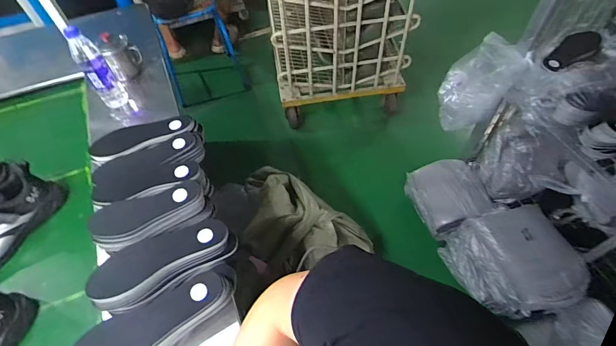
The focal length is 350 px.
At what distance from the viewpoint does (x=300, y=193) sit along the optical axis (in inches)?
45.69

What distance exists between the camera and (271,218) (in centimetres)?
106.6

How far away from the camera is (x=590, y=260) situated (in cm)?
122.3

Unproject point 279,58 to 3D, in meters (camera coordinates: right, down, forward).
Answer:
(-0.137, -0.550, 1.667)

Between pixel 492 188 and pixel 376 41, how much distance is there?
2.453ft

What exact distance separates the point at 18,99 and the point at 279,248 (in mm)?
900

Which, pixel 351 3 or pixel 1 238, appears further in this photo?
pixel 351 3

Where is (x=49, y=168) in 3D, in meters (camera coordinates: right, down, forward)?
(-0.794, -0.014, 1.070)

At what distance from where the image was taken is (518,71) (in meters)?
1.003

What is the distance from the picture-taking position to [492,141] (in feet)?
4.169

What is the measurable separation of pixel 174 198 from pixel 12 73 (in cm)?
224.6

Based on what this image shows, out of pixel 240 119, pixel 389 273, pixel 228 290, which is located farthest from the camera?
pixel 240 119

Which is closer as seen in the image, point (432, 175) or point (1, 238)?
point (1, 238)

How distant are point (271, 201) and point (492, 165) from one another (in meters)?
0.830

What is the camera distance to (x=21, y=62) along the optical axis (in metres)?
2.146

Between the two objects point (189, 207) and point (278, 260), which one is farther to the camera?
point (278, 260)

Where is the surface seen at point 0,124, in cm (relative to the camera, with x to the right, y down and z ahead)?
(-89.6, -14.2, 101.4)

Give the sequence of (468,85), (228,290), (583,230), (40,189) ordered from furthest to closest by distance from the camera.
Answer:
(583,230) > (468,85) > (40,189) > (228,290)

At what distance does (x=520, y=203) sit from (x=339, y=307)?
1.264 m

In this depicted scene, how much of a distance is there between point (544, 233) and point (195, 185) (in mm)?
1007

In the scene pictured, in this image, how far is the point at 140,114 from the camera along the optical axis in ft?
3.147

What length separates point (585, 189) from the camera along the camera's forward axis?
3.795 feet

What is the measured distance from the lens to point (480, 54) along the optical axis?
1090mm
